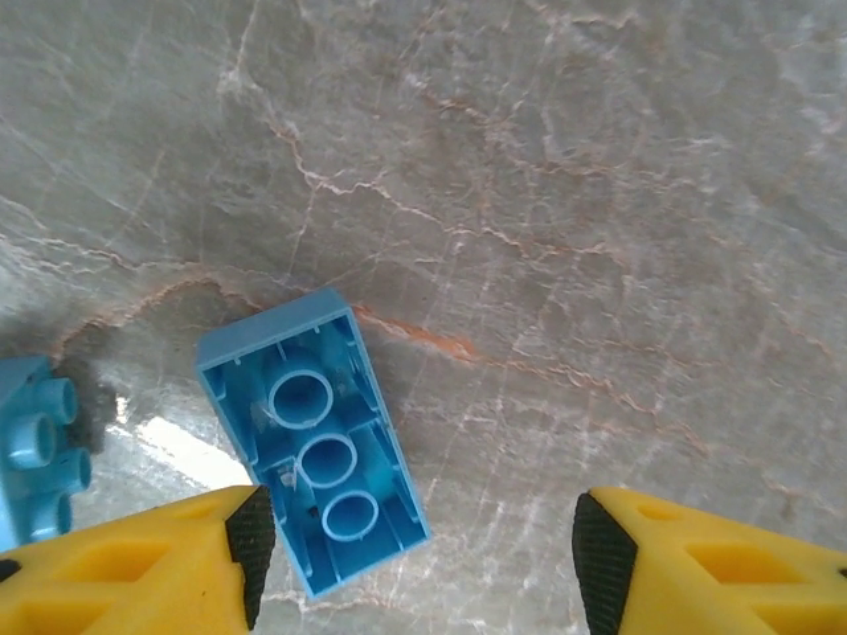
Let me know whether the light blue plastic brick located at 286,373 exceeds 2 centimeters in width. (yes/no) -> yes
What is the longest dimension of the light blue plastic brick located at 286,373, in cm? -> 6.4 centimeters
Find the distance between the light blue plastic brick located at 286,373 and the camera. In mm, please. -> 103 millimeters
